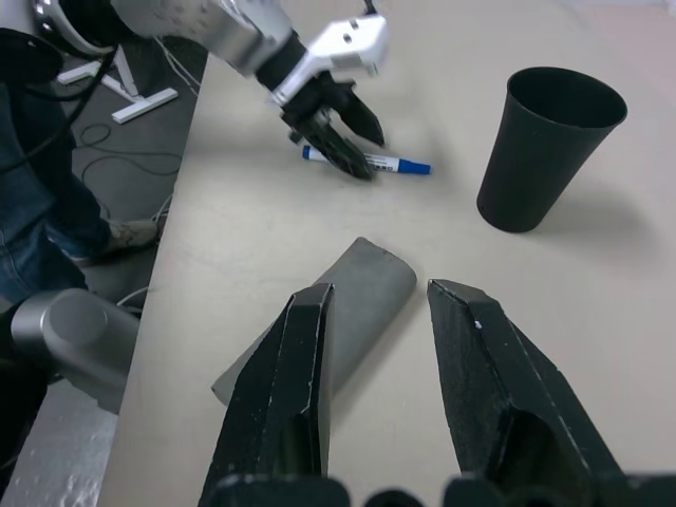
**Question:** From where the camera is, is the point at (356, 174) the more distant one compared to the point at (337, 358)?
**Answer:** yes

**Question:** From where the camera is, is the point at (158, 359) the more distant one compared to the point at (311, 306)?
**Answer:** yes

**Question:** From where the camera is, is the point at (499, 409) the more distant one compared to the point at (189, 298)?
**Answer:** no

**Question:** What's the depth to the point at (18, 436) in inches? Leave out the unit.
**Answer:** 13.4

